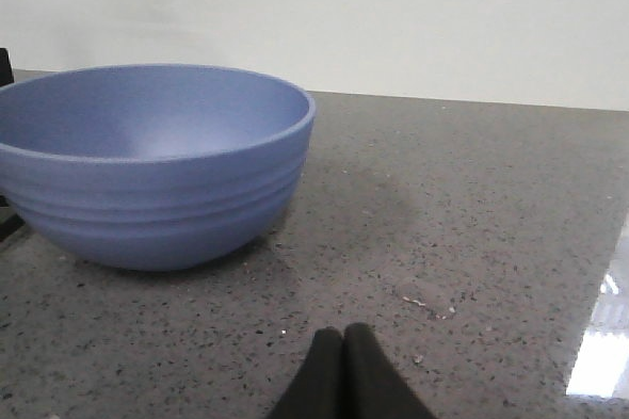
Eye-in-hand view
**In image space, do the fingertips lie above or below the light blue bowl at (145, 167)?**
In the photo, the fingertips are below the light blue bowl at (145, 167).

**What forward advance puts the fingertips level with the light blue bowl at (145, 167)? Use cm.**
Still 8 centimeters.

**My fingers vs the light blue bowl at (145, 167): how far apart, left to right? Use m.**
Something like 0.07 meters to the left.

